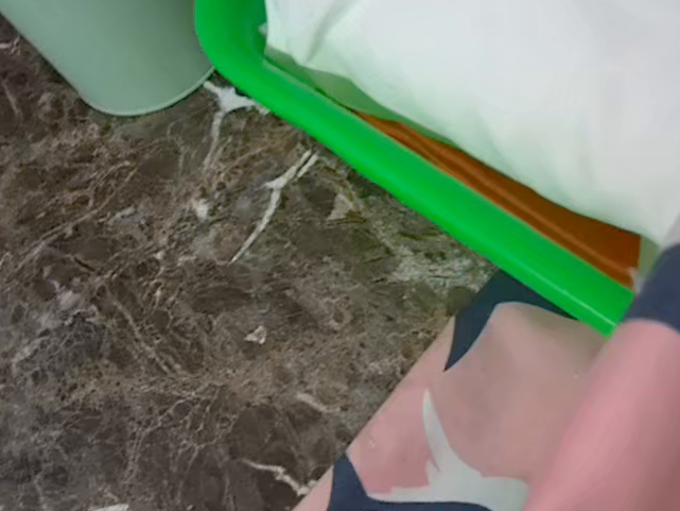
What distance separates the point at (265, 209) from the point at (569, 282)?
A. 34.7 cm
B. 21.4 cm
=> B
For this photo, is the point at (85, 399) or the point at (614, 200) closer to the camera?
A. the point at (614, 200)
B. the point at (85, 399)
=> A
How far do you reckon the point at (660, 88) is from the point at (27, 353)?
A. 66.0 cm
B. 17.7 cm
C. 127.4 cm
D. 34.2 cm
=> D
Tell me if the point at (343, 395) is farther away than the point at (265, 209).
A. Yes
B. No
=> B
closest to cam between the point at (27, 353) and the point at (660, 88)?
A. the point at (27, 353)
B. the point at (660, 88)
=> B
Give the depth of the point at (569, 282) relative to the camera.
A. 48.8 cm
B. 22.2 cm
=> B
